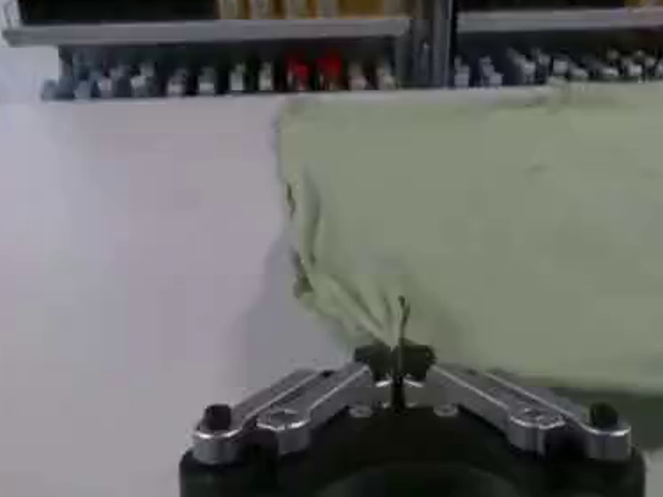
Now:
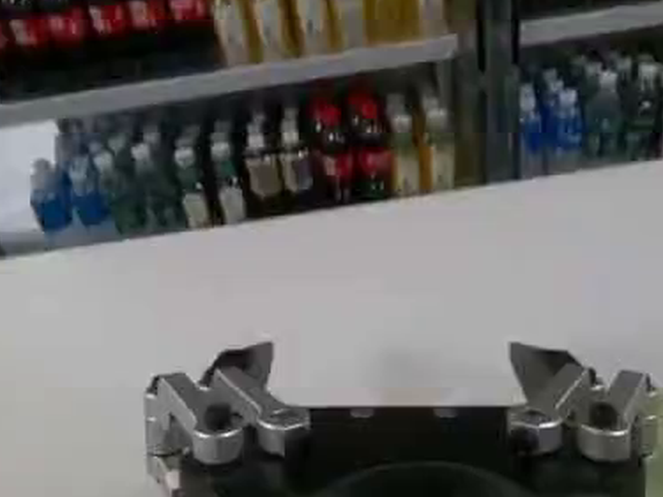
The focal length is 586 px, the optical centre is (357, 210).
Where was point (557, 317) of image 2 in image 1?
[415, 144]
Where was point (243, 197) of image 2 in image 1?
hidden
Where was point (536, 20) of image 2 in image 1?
[473, 13]
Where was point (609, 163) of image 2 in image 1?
hidden
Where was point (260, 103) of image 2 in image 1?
[242, 56]
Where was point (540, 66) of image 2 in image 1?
[478, 54]
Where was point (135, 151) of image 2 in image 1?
[133, 81]
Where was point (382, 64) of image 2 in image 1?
[347, 32]
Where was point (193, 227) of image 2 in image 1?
hidden
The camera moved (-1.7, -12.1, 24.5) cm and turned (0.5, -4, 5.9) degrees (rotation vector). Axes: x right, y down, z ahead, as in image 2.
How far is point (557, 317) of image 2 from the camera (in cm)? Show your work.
Same point in image 1: (415, 144)
Lens distortion: small
Corrected for the turn = (415, 144) rotated by (-0.5, 4, -5.9) degrees = (450, 141)
Parallax in y = 141 - 317 = -176 px
Pixels from centre = 141 - 210 = -69 px
Depth = (focal length * move down - pixels from centre * move ahead) / parallax = (586 * (-12.1) - (-69) * 24.5) / (-176) = (-7090.6 - (-1690.5)) / (-176) = -5400.1 / (-176) = 30.7 cm
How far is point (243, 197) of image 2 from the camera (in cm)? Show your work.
Same point in image 1: hidden, so can't triangulate
Depth: about 117.9 cm
